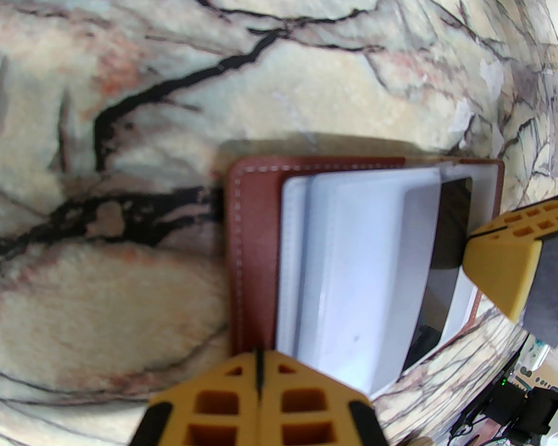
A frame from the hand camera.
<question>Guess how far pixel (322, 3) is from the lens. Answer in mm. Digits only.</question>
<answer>75</answer>
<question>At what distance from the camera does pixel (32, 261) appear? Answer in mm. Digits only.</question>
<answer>59</answer>
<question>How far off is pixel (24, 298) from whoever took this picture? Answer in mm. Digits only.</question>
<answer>59</answer>
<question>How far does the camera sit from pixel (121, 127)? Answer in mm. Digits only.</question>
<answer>62</answer>
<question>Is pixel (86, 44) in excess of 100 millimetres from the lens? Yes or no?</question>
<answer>No.</answer>
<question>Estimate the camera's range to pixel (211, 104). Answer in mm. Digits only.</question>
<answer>70</answer>
